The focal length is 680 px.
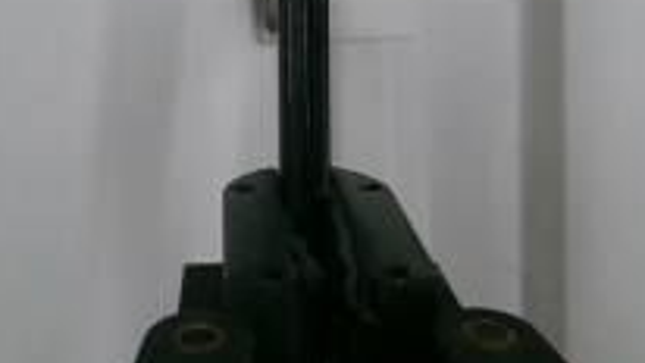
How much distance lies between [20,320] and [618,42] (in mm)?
235

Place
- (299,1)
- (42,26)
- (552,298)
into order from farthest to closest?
(552,298)
(42,26)
(299,1)

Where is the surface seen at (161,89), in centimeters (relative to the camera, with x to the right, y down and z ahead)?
(-5.5, -3.1, 22.6)

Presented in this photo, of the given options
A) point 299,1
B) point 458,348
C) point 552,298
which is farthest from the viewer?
point 552,298

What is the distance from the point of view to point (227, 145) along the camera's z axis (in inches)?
9.11

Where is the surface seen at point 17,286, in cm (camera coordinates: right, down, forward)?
(-10.3, 3.6, 22.0)

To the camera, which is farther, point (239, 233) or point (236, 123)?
point (236, 123)

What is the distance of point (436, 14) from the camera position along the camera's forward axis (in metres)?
0.25

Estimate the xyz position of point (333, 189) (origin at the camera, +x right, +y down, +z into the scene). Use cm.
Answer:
(0.1, 0.1, 11.1)

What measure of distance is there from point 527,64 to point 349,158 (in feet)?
0.24

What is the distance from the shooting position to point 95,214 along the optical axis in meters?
0.22

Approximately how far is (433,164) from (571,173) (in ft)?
0.17

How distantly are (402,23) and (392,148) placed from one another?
0.145ft

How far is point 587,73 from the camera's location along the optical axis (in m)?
0.26

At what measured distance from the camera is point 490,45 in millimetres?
251

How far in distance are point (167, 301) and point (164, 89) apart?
0.07 m

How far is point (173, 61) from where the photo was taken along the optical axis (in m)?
0.23

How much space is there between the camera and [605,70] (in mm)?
262

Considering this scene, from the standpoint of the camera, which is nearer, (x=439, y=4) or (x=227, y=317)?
(x=227, y=317)

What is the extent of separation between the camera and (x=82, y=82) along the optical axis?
222 mm

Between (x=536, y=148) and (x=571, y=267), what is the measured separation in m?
0.04

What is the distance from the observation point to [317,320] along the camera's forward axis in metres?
0.09

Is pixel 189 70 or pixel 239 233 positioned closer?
pixel 239 233
